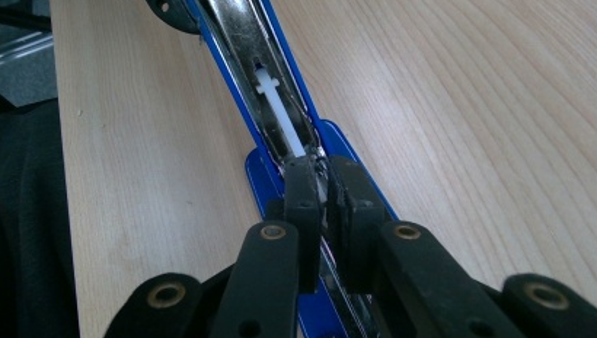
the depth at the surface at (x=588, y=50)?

15.7 centimeters.

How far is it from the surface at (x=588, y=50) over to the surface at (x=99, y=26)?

27.9 centimeters.

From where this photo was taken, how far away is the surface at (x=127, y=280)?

14.8 centimeters.

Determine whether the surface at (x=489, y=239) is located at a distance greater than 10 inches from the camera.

No.

